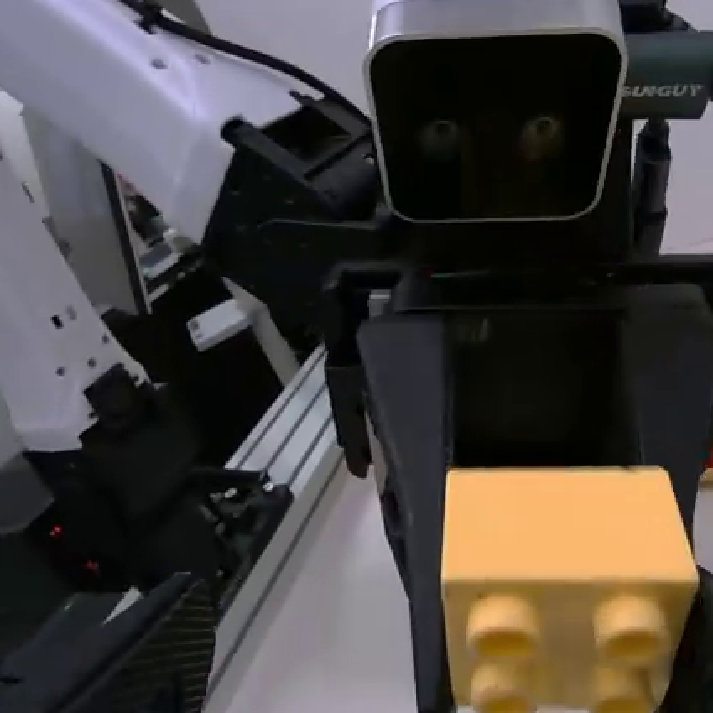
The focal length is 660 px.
From where this photo was taken, how far away is the yellow block at pixel <569, 524>? Answer: The camera is 9.0 centimetres from the yellow block at pixel <569, 524>.
Hey, how wide's the yellow block at pixel <569, 524>? Answer: Best guess: 3.2 centimetres.
